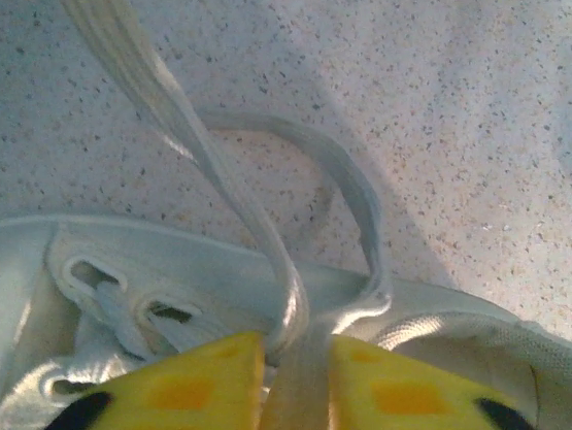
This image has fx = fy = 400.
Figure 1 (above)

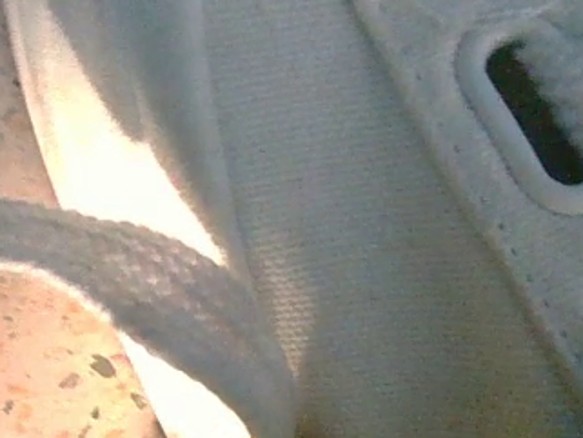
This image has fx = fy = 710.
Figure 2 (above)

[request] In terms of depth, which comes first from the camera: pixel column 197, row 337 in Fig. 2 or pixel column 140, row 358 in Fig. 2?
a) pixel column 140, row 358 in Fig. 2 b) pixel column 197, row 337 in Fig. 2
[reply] b
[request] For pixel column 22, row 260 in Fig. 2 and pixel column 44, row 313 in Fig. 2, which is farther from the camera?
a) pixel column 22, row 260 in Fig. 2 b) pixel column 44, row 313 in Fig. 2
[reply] b
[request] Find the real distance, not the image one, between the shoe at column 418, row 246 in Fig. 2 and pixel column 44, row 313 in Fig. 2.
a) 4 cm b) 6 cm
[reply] b
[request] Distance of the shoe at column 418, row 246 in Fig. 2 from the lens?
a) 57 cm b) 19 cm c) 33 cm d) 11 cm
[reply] d
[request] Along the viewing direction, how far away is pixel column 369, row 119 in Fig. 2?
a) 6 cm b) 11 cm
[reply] b
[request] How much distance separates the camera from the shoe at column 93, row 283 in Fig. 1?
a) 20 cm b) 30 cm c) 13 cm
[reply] c
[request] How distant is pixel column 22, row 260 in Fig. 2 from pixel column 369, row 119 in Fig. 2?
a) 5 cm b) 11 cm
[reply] a
